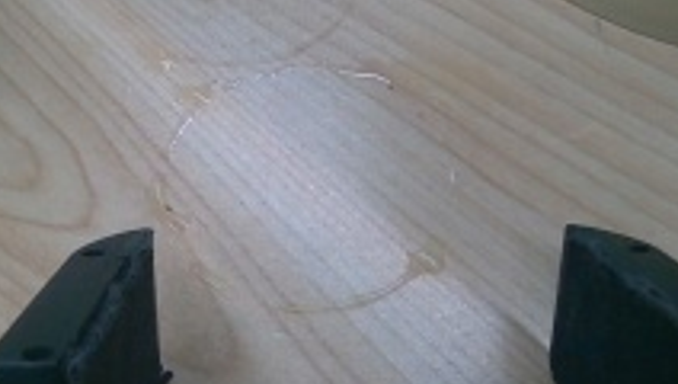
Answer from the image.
Estimate the camera's range to point (183,225). Answer: Point (183,225) appears at a camera distance of 11.9 cm.
Estimate the camera's range to point (279,321). Answer: Point (279,321) appears at a camera distance of 11.0 cm.
Estimate the camera's range to point (305,171). Answer: Point (305,171) appears at a camera distance of 12.6 cm.
